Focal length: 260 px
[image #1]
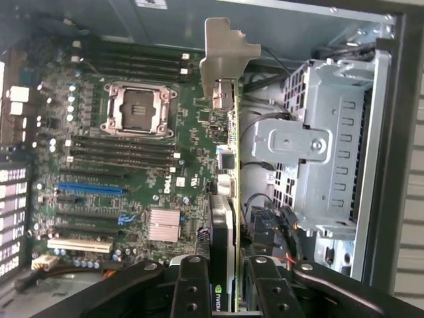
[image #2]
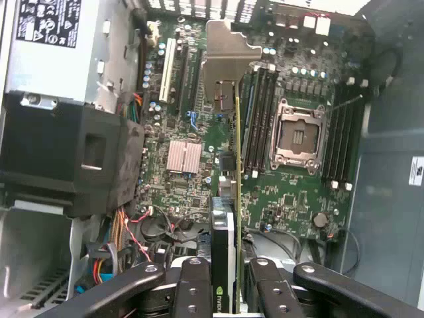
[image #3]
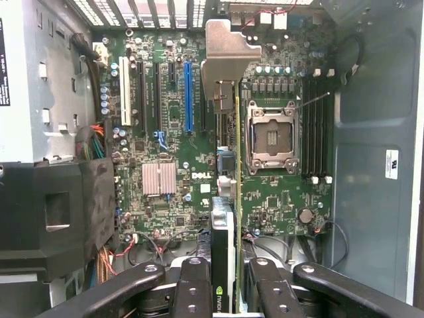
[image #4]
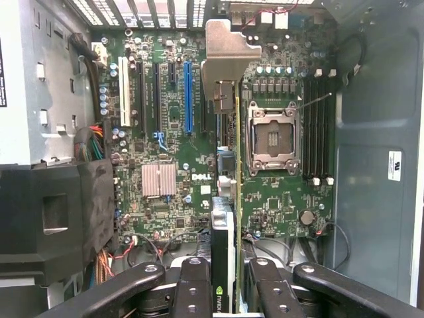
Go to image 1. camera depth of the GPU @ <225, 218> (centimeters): 13
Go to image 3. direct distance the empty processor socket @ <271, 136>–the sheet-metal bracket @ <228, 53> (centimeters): 26
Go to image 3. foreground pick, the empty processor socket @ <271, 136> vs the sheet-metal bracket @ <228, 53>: sheet-metal bracket
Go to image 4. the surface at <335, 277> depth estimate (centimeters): 9
